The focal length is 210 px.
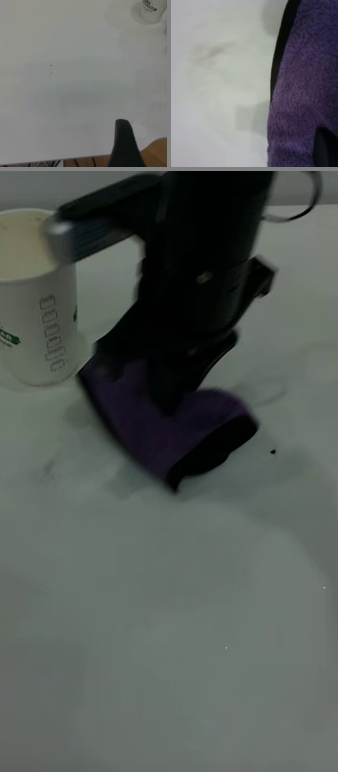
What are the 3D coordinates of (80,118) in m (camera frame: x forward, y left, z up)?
(0.490, 0.008, -0.081)

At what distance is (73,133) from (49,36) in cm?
28.2

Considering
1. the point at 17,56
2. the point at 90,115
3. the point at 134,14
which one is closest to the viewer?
the point at 90,115

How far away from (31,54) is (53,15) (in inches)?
5.65

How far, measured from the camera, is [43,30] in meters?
0.61

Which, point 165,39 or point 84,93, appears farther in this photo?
point 165,39

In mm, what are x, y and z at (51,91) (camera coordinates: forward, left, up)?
(524, 77, -19)

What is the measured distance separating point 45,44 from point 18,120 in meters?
0.22

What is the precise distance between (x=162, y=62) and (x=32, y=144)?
370mm

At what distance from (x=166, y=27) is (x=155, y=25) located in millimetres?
30

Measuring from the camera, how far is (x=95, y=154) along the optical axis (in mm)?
454

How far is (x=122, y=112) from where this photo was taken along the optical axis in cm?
49.1

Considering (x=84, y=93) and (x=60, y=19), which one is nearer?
(x=84, y=93)

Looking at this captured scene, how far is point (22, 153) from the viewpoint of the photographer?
46.4 centimetres

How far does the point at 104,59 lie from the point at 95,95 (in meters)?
0.10

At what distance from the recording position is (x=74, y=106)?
503 millimetres

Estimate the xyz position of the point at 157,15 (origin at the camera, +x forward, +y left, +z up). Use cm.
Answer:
(56.9, -19.6, 18.1)

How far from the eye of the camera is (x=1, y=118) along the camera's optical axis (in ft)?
1.64

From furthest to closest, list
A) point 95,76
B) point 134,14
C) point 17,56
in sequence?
1. point 134,14
2. point 17,56
3. point 95,76

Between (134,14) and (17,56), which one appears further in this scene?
(134,14)

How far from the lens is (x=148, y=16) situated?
579 millimetres

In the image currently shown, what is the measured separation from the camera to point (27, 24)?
61.8cm

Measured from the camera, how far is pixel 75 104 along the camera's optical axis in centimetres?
50.5
